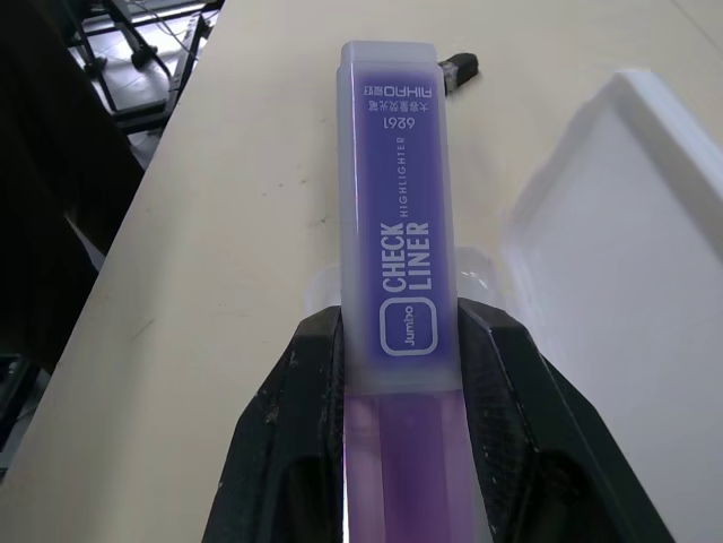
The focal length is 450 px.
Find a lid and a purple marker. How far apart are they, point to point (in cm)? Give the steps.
Lid: pixel (616, 231), depth ≈ 13.2 cm
Purple marker: pixel (410, 475), depth ≈ 8.9 cm
Offset across the image ≈ 8.6 cm
Depth offset = 13.2 - 8.9 = 4.3 cm
Total distance = sqrt(offset across the image^2 + depth offset^2) = sqrt(8.6^2 + 4.3^2) = 9.6 cm
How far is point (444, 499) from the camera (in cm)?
9.0
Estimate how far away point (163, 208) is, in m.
0.279
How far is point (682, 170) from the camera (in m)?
0.107
